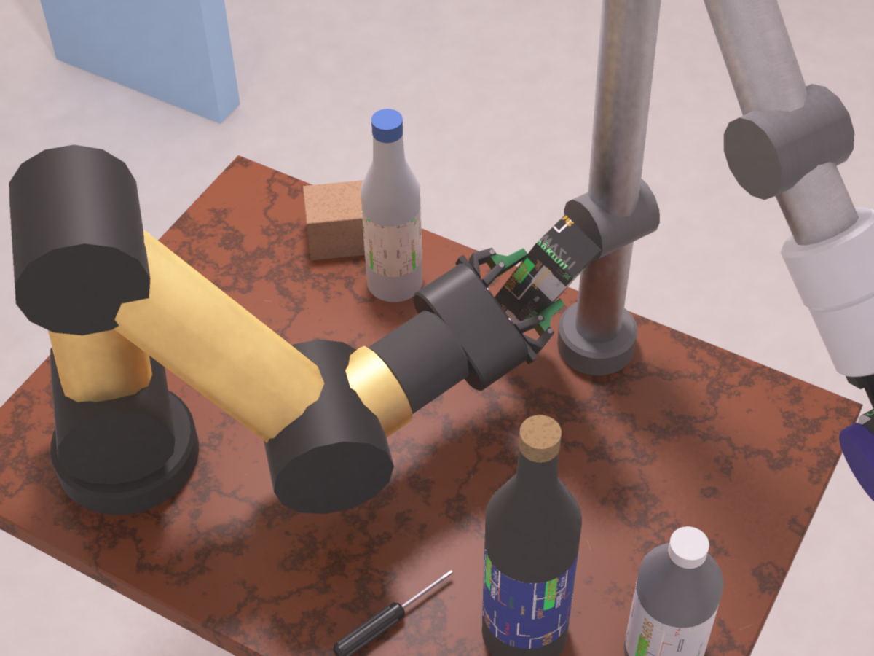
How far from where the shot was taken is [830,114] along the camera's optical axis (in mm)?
959

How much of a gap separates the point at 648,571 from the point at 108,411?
1.588 ft

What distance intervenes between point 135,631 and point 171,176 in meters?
1.066

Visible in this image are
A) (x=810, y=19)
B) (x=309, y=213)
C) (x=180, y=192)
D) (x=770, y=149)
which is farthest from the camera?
(x=810, y=19)

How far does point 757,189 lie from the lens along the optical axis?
97.9 cm

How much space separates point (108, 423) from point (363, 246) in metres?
0.400

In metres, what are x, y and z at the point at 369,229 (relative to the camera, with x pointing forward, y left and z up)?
(1.421, 0.068, 0.099)

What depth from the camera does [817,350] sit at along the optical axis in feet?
8.650

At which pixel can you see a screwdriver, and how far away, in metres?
[377,625], 1.228 metres

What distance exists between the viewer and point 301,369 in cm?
119.3

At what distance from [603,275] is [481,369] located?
166 mm

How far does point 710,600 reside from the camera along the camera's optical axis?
3.647 ft

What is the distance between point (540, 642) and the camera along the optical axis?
46.51 inches

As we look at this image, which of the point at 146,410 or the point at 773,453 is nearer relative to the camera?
the point at 146,410

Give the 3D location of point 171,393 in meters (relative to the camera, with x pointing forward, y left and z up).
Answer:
(1.372, 0.260, -0.065)

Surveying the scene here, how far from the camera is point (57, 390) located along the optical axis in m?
1.270

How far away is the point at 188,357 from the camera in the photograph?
1.150 m

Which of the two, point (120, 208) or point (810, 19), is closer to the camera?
point (120, 208)
